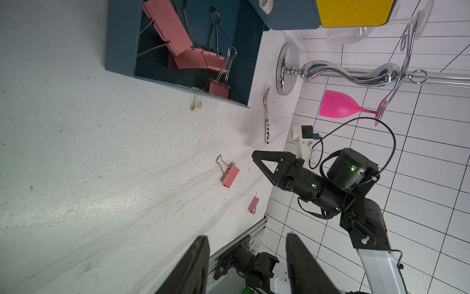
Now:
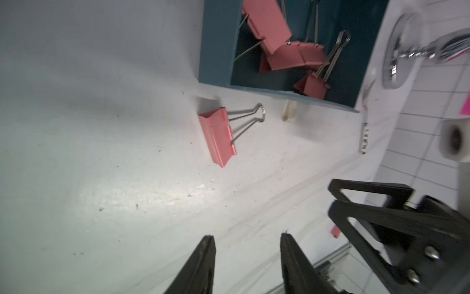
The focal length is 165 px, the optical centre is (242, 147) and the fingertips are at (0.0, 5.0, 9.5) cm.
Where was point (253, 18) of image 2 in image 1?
[159, 23]
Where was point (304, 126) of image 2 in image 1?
[214, 118]
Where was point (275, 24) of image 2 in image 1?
[177, 31]
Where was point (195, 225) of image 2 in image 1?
[108, 206]
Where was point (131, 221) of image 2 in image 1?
[23, 204]
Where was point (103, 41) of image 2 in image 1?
out of view
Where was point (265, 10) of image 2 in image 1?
[168, 18]
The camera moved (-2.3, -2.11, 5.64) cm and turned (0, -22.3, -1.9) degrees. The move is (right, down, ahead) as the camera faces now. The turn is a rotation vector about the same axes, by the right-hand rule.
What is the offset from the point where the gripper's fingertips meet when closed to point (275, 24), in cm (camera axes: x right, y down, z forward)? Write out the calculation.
Match in image 1: (177, 31)
Lens distortion: small
Corrected for the turn = (177, 31) rotated by (0, 22.3, 1.9) degrees = (248, 38)
Parallax in x = 248 - 275 = -27 px
Pixels from centre = 248 - 242 = 6 px
Depth = (focal length * move right - pixels from centre * move ahead) / parallax = (165 * (-2.3) - 6 * 5.64) / (-27) = (-379.5 - 33.84) / (-27) = -413.34 / (-27) = 15.3 cm
Right of the camera ≈ 3.0 cm
Down from the camera ≈ -10.7 cm
From the fingertips = (right, down, depth) - fingertips = (3.0, -10.7, 15.3) - (0.0, 5.0, 9.5) = (3.0, -15.7, 5.8) cm
Would the fingertips close on that exact spot? no
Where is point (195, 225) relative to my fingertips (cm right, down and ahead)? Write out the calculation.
Match in image 1: (108, 206)
Lens distortion: small
Corrected for the turn = (108, 206) rotated by (0, 22.3, 1.9) degrees = (191, 192)
Parallax in y = 192 - 225 = -33 px
Pixels from centre = 192 - 147 = 45 px
Depth = (focal length * move down - pixels from centre * move ahead) / parallax = (165 * (-2.11) - 45 * 5.64) / (-33) = (-348.15 - 253.8) / (-33) = -601.95 / (-33) = 18.2 cm
Right of the camera ≈ -5.2 cm
Down from the camera ≈ 8.0 cm
From the fingertips = (right, down, depth) - fingertips = (-5.2, 8.0, 18.2) - (0.0, 5.0, 9.5) = (-5.2, 3.0, 8.7) cm
Would the fingertips close on that exact spot? no
